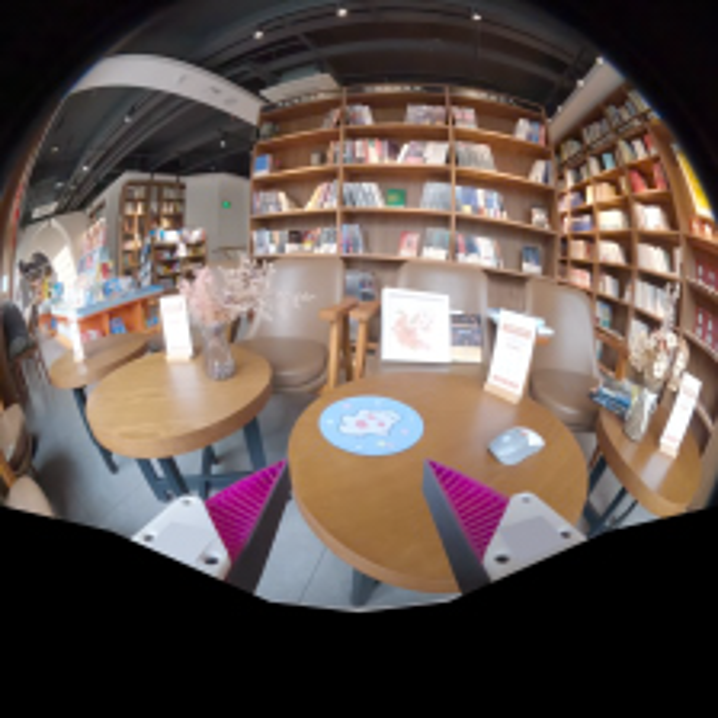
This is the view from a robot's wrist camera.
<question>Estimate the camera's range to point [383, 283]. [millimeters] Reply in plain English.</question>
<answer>Around 2367 mm.</answer>
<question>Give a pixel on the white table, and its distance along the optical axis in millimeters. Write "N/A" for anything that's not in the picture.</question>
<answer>N/A</answer>
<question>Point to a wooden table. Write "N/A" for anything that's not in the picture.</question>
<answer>[306, 482]</answer>
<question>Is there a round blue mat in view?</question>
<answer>yes</answer>
